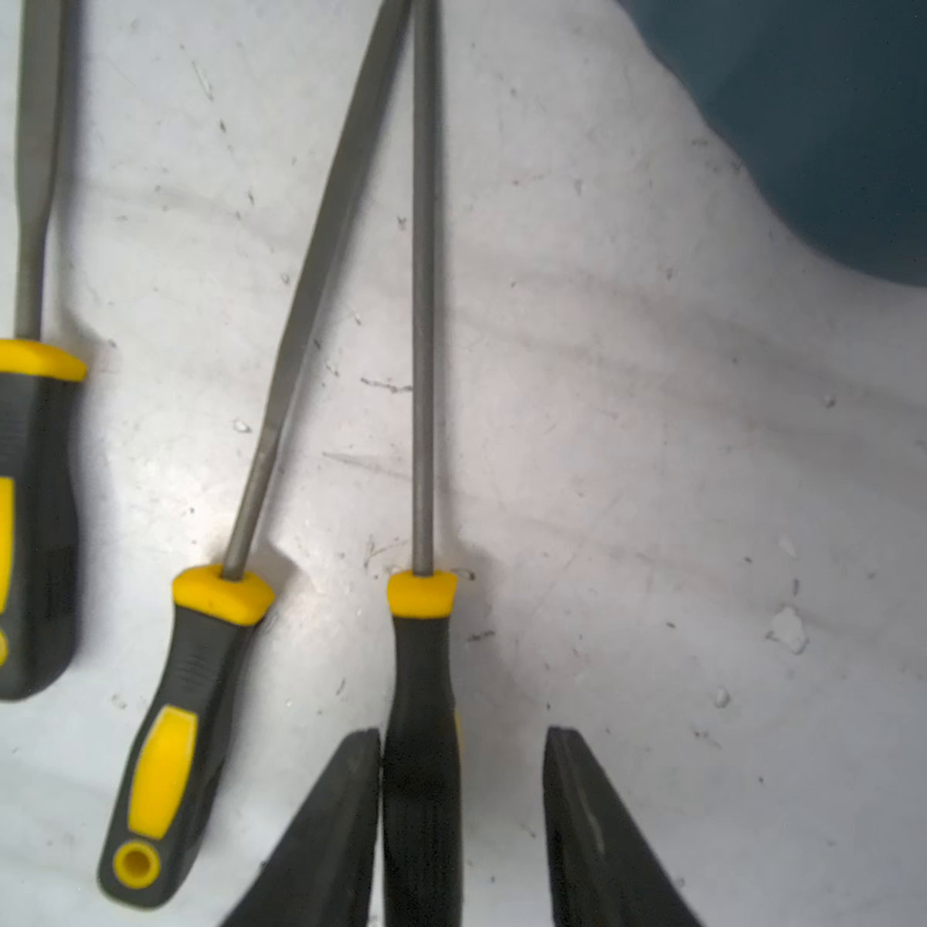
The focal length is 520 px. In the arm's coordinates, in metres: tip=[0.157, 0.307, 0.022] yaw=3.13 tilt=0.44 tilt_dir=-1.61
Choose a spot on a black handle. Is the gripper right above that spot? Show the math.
Black handle: pixel (15, 526)
Spot straight below the gripper: (469, 757)
Offset right in the picture ≈ -0.079 m
Offset up in the picture ≈ 0.041 m
Picture right, in the arm's axes = (cos(yaw), sin(yaw)) = (cos(3.13), sin(3.13)) = (-1.000, 0.012)
Picture up, in the arm's axes = (-sin(yaw), cos(yaw)) = (-0.012, -1.000)
Move = offset right · picture right + offset up · picture up = -0.079 · (-1.000, 0.012) + 0.041 · (-0.012, -1.000) = (0.079, -0.042) m
Goal = tip + move = (0.157, 0.307) + (0.079, -0.042) = (0.236, 0.265) m
Length of the move = √(0.079² + (-0.042)²) = 0.089 m
Lined up (within 0.02 m)? 0.089 ≥ 0.02, so no
